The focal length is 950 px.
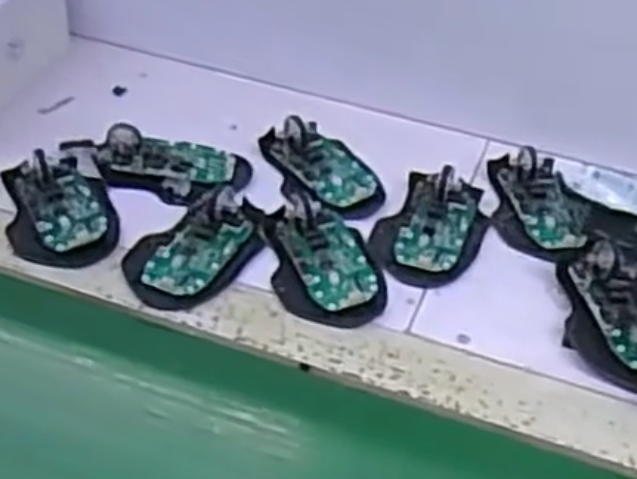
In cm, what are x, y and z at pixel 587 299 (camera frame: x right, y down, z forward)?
(17.5, 3.9, 61.8)

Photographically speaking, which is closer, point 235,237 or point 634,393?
point 634,393

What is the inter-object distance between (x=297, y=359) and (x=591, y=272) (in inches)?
8.12

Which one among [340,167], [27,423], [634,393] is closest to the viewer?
[27,423]

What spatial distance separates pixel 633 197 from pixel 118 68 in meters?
0.446

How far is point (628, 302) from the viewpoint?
2.029ft

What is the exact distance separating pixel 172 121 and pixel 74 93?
0.088 m

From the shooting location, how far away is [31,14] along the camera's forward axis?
80.2cm

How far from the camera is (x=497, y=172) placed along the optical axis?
0.739 m

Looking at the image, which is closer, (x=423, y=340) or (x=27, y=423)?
(x=27, y=423)

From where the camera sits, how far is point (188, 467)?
0.517m

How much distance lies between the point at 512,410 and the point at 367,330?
104 mm

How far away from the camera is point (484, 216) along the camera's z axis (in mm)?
710

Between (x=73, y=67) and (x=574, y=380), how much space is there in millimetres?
491

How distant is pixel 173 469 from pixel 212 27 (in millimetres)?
544

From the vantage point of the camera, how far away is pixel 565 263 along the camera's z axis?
25.08 inches

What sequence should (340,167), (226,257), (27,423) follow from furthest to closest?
(340,167) → (226,257) → (27,423)

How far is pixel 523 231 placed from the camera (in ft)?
2.279

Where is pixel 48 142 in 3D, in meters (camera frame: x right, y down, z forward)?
(-0.212, -0.076, 0.746)

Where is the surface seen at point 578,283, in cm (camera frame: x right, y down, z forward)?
(17.2, 2.9, 62.8)

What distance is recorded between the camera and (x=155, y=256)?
2.098 ft

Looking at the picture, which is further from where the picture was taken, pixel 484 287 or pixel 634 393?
pixel 484 287

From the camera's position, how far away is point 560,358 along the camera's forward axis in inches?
23.66
